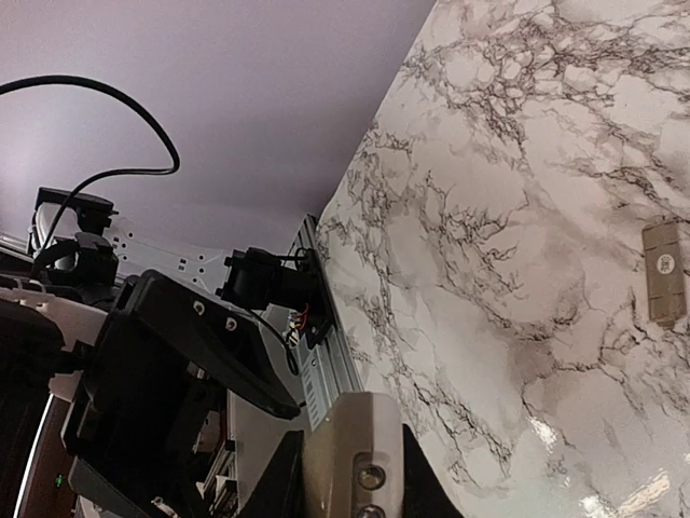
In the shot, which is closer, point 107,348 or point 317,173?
point 107,348

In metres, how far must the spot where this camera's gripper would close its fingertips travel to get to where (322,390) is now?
0.395

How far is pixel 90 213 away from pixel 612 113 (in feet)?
1.877

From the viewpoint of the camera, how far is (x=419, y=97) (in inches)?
18.60

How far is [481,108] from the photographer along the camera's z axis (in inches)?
13.58

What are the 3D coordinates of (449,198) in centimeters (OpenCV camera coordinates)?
(11.3, -5.8, 35.8)

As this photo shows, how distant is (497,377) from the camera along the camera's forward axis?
0.792 ft

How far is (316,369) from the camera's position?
0.503 m

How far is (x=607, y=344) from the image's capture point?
0.173 metres

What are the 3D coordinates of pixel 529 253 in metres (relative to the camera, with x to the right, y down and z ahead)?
(0.143, -0.002, 0.249)

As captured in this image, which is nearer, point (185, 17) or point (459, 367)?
point (459, 367)

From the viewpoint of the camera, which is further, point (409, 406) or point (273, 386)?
point (409, 406)

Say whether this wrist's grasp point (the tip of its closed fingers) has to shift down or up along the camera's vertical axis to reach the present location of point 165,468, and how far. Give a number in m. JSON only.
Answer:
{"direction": "down", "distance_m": 0.053}

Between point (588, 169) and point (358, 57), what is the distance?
0.512m

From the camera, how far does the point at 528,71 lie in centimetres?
29.0

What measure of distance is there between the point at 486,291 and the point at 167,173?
0.572 m

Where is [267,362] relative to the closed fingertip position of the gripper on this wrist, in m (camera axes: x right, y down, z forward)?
(-0.034, -0.002, 0.072)

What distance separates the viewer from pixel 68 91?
20.33 inches

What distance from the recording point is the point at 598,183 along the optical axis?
0.672 ft

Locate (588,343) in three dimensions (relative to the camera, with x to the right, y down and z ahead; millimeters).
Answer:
(152, 53, 185)

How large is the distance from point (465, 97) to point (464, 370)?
0.291 metres

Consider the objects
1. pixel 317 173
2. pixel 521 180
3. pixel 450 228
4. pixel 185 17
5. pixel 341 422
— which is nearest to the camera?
pixel 341 422

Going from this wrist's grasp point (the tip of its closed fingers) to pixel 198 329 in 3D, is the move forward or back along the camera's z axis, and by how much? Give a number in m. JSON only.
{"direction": "forward", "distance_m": 0.045}

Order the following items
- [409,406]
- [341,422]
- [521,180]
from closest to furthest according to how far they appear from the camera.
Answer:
[341,422] → [521,180] → [409,406]

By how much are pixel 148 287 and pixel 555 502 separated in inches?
9.85

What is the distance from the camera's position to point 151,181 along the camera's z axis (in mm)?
656

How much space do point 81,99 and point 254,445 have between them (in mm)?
738
